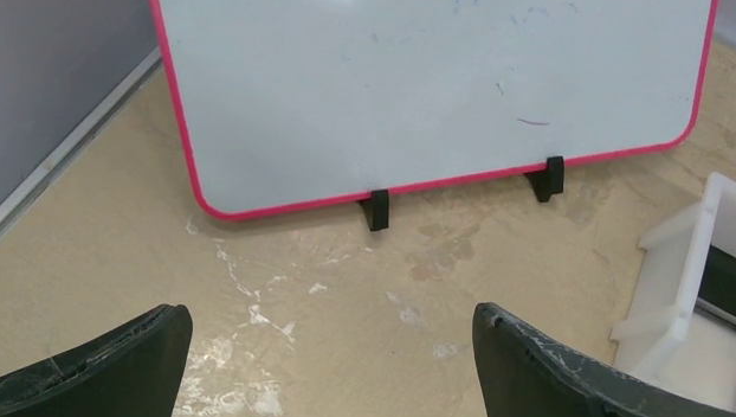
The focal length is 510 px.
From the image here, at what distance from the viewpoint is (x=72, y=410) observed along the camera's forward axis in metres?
0.082

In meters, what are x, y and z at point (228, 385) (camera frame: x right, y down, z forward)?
(-0.097, 0.123, 0.345)

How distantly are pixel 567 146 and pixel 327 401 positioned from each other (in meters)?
0.274

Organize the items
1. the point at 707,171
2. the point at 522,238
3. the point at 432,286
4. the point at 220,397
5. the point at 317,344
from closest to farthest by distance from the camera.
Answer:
the point at 220,397 → the point at 317,344 → the point at 432,286 → the point at 522,238 → the point at 707,171

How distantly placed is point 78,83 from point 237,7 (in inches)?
7.42

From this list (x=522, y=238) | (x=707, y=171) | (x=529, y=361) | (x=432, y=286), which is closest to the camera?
(x=529, y=361)

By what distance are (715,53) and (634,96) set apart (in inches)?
8.72

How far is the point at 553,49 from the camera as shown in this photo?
1.268 ft

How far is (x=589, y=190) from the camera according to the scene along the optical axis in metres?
0.458

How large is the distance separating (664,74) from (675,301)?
187 mm

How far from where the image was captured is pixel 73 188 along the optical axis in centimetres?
38.4

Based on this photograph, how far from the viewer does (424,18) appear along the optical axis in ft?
1.172

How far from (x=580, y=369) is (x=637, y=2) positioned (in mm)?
384

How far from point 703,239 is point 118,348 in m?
0.388

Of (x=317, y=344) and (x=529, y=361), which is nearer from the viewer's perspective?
(x=529, y=361)

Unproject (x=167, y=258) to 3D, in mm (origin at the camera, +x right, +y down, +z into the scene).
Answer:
(-150, 38, 374)

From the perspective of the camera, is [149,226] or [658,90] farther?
[658,90]

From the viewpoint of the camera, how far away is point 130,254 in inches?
14.60

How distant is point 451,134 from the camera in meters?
0.391

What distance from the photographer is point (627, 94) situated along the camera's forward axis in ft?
1.360

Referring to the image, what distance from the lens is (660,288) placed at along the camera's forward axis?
379 mm

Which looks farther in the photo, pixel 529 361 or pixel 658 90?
pixel 658 90

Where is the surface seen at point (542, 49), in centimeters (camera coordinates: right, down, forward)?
(12.9, -11.8, 38.5)
